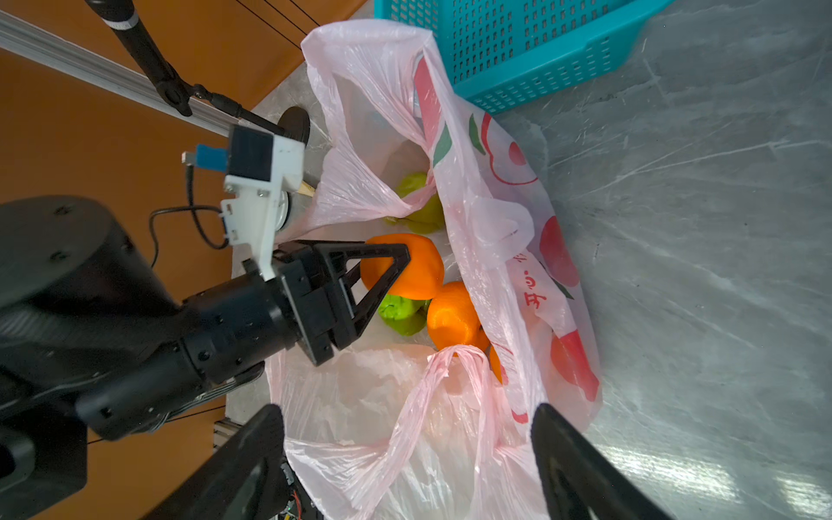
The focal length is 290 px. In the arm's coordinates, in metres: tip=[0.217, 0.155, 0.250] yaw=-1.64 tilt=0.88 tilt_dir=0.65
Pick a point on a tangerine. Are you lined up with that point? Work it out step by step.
Tangerine: at (418, 270)
Going straight down, the gripper lands at: (507, 365)
Offset right in the picture ~ -0.081 m
Offset up in the picture ~ 0.060 m
Picture right, in the arm's axes = (cos(yaw), sin(yaw)) = (cos(-1.64), sin(-1.64)) = (-0.069, -0.998)
Picture up, in the arm's axes = (-sin(yaw), cos(yaw)) = (0.998, -0.069)
Move = offset right * picture right + offset up * picture up = -0.081 * (-0.069, -0.998) + 0.060 * (0.998, -0.069) = (0.065, 0.077) m
Goal = tip + move = (0.217, 0.155) + (0.065, 0.077) = (0.282, 0.232) m
Length of the move = sqrt(0.065**2 + 0.077**2) = 0.101 m
Lined up (within 0.02 m)? 0.101 >= 0.02, so no
